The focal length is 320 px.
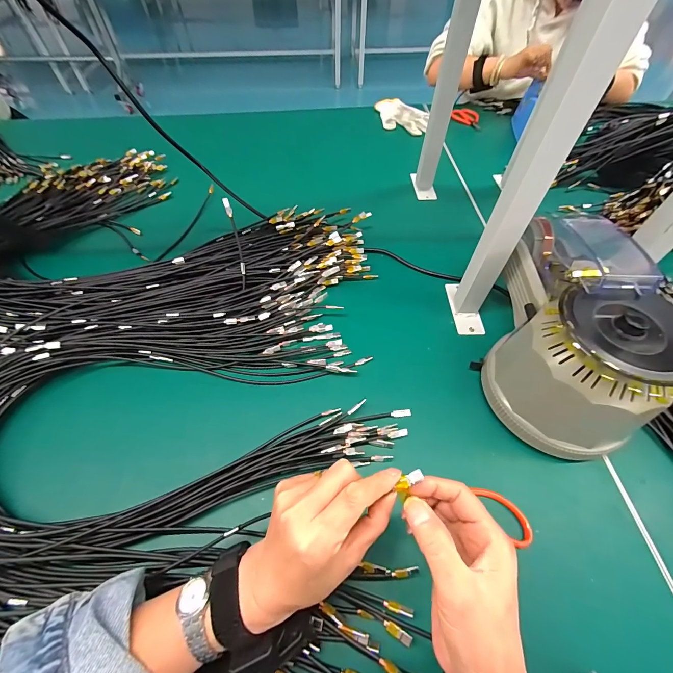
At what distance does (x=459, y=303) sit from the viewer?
1.541 feet

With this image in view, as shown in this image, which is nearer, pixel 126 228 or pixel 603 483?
pixel 603 483

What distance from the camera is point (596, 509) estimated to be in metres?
0.322

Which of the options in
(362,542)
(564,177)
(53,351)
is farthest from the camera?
(564,177)

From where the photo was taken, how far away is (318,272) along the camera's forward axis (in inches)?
19.46

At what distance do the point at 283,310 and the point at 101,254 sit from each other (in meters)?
0.360

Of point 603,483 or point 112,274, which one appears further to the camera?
point 112,274

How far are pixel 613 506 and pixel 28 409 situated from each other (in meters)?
0.682

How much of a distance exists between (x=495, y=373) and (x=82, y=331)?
54.3 cm

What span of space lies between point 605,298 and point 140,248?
68.6 cm

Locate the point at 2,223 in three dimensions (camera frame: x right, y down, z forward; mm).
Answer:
(-567, -192, 541)

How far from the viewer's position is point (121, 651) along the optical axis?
0.211 m

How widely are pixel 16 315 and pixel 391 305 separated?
54.7 cm

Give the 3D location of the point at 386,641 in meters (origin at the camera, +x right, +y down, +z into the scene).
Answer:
(0.043, 0.262, 0.274)

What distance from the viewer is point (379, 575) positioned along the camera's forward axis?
285 mm

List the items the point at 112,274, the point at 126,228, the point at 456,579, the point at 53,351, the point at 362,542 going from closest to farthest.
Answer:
1. the point at 456,579
2. the point at 362,542
3. the point at 53,351
4. the point at 112,274
5. the point at 126,228

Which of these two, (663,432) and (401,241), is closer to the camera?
(663,432)

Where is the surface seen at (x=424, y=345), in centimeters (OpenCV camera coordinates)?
(12.3, 1.3, 44.8)

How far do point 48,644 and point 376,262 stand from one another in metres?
0.541

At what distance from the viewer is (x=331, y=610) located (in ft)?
0.899

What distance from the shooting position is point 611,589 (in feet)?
0.959

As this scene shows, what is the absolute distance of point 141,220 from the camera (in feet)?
2.068

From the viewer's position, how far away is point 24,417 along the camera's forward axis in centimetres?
39.8
